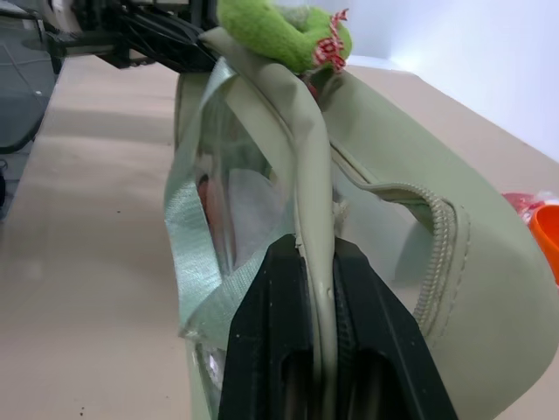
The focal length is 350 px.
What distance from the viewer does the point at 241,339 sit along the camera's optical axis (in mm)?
61

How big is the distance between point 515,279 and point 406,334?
0.039 m

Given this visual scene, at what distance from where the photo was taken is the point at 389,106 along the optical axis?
129 mm

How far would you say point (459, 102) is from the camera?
742 millimetres

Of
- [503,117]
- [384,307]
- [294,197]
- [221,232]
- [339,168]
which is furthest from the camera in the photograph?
[503,117]

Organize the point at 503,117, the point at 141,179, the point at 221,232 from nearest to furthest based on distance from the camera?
the point at 221,232 < the point at 141,179 < the point at 503,117

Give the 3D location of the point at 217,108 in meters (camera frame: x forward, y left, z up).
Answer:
(0.181, 0.031, 0.054)

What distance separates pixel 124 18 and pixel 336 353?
0.210m

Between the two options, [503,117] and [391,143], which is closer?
[391,143]

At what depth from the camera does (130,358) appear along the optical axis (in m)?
0.185

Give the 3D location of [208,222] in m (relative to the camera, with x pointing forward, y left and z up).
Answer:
(0.190, 0.037, -0.007)

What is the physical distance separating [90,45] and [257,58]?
4.49 inches

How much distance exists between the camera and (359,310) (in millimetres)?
64

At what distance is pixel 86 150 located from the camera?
342mm

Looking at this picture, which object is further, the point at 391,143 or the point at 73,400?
the point at 73,400

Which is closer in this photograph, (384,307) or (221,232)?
(384,307)

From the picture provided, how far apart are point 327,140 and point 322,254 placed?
44 millimetres

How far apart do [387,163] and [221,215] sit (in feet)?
0.325

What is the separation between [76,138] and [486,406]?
396mm

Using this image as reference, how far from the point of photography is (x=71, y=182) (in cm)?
30.0

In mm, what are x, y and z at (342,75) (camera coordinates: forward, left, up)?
(149, -29, 58)

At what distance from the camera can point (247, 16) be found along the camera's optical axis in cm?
13.5

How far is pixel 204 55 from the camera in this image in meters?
0.193
